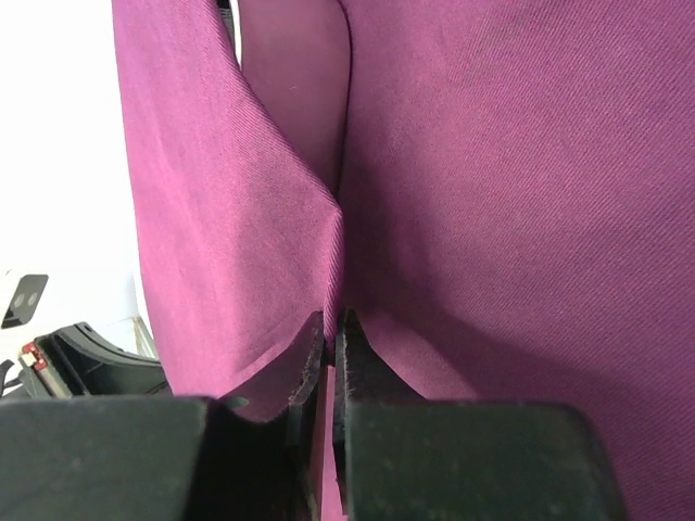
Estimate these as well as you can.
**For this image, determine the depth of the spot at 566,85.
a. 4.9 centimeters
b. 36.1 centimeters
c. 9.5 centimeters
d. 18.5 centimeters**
c

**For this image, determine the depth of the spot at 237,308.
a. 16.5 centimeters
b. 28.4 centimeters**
a

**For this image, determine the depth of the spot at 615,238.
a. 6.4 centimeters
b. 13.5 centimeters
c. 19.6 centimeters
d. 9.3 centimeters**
d

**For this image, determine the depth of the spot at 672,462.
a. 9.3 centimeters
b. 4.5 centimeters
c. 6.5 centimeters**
a

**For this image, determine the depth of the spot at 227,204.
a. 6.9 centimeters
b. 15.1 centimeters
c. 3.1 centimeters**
b

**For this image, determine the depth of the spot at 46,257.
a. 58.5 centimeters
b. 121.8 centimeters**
a

